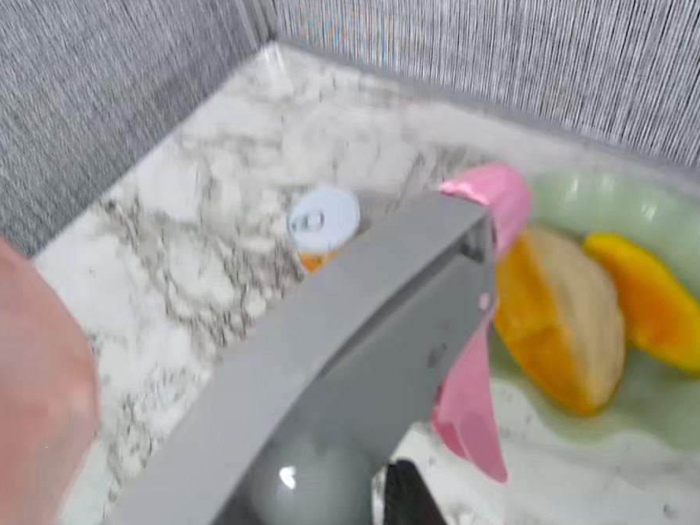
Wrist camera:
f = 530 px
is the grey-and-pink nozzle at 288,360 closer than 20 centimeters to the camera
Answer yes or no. yes
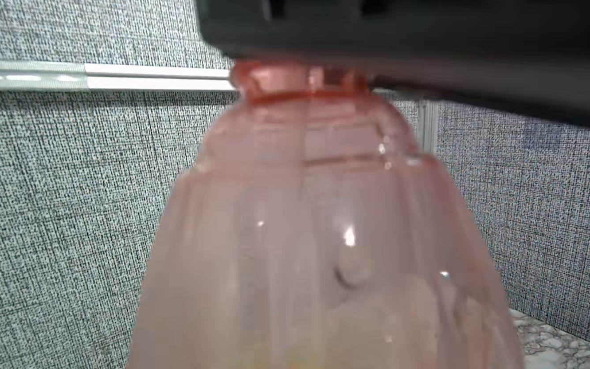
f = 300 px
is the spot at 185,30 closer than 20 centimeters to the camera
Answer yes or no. no
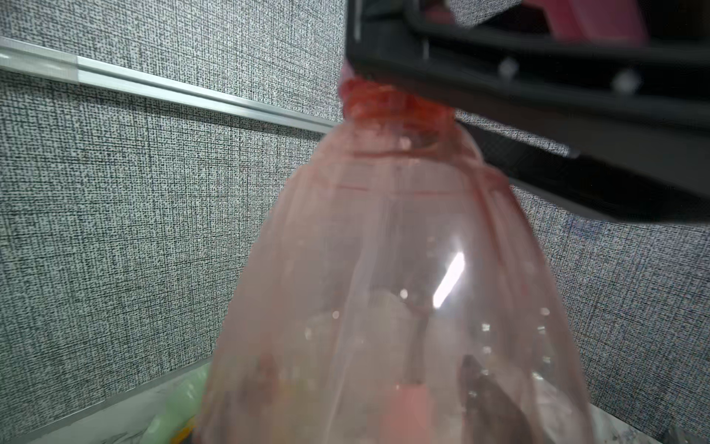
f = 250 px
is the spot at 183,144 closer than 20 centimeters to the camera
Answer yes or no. no
